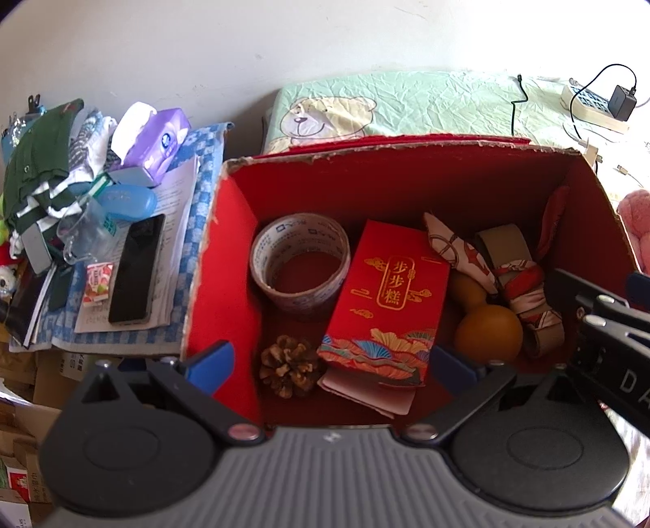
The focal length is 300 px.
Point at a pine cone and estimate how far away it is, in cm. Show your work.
Location: (289, 366)
Edge pixels: (268, 346), (313, 388)
Apparent size = sqrt((313 - 268)**2 + (388 - 346)**2) = 62 px
Actual size ~ 4.7 cm
Depth = focal length * actual size / apparent size = 300 * 4.7 / 62 = 22.7 cm
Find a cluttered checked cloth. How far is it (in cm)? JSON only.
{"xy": [203, 195], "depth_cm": 40.1}
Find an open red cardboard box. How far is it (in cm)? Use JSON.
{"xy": [228, 260], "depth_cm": 20.7}
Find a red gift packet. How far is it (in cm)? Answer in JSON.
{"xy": [390, 301], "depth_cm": 23.1}
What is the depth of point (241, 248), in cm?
23.1
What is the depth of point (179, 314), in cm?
31.8
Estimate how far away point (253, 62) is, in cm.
45.7
